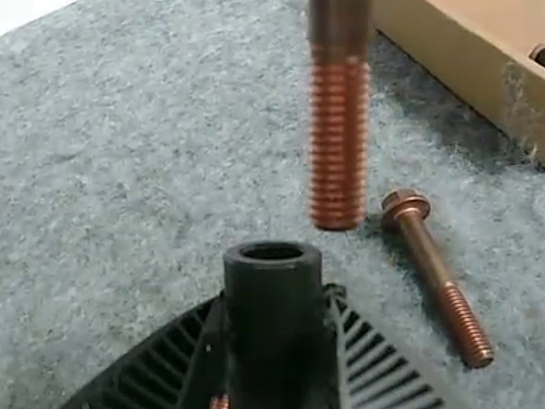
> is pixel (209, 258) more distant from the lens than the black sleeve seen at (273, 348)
Yes.
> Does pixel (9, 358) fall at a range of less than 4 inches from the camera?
No.
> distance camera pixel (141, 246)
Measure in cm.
About 26.6 centimeters.
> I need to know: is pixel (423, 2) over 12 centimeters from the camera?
Yes.
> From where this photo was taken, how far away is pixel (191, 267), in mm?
About 253 millimeters.
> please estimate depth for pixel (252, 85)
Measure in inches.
About 13.3 inches.
